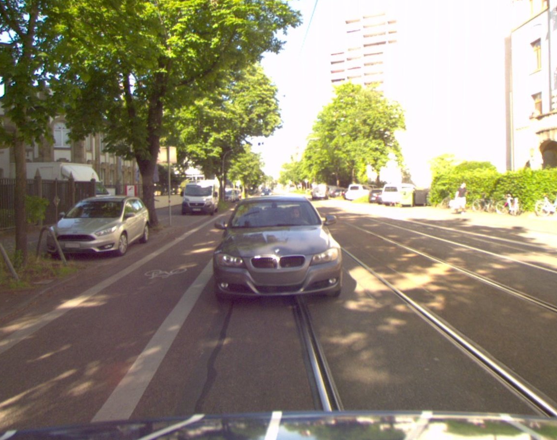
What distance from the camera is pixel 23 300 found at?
7.02 m

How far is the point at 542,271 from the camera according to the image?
829 centimetres

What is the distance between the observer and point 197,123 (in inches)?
1558

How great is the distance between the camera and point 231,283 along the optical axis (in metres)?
5.63

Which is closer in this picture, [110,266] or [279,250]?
[279,250]

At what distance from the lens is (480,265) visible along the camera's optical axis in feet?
29.7

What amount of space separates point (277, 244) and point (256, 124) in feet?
130

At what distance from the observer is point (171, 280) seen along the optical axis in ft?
28.2

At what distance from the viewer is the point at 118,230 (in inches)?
435

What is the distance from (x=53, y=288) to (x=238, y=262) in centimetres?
406

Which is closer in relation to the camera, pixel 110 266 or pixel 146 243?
pixel 110 266

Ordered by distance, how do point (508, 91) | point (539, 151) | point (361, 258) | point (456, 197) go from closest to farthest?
point (361, 258) → point (456, 197) → point (539, 151) → point (508, 91)

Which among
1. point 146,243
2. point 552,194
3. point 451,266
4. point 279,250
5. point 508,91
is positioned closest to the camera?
point 279,250

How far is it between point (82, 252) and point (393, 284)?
707 cm

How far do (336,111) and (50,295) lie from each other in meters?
55.8

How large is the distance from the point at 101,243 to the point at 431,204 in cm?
2487

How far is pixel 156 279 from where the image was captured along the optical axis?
877 cm

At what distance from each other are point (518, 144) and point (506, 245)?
22.1 meters

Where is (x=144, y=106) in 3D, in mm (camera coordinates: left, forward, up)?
(5582, 18222, 4758)

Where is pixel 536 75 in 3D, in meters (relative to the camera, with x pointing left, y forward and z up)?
(-16.61, 27.98, 9.33)

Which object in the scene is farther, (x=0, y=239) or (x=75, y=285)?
(x=0, y=239)

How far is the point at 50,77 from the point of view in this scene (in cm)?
860

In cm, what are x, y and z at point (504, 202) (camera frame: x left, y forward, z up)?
(-1094, 2150, 91)
